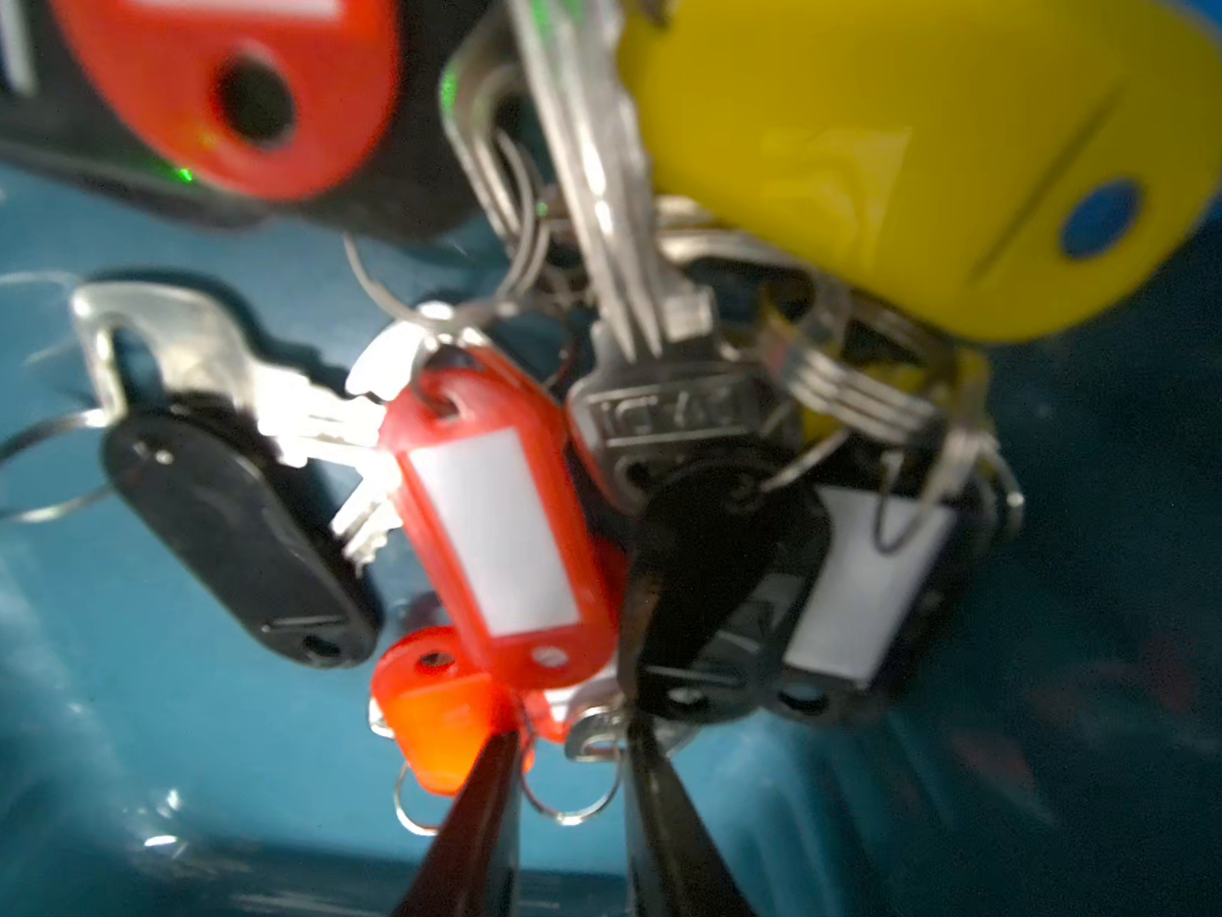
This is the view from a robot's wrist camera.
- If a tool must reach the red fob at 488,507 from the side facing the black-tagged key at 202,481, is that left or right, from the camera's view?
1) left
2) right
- 1
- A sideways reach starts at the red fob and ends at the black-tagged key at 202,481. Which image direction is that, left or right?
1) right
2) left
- 2
